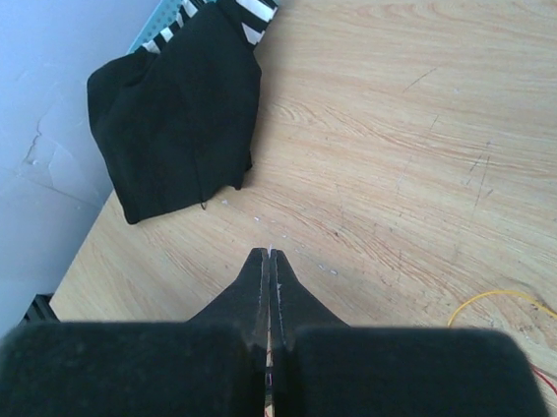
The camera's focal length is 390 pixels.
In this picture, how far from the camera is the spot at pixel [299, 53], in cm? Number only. 55.7
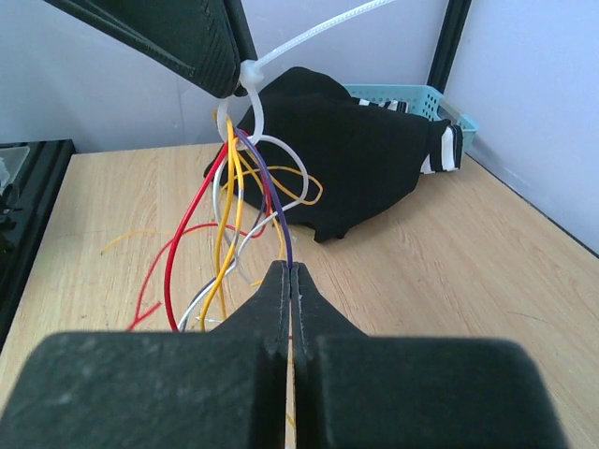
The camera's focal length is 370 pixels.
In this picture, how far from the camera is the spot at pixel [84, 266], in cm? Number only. 42.9
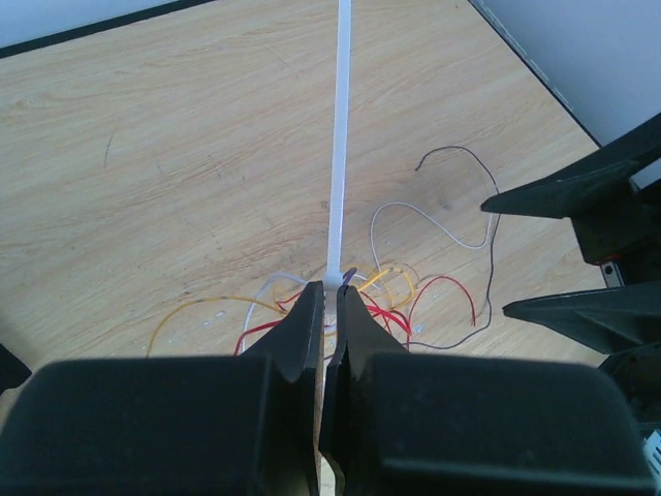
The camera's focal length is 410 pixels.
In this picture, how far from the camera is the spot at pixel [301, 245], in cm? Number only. 47.5
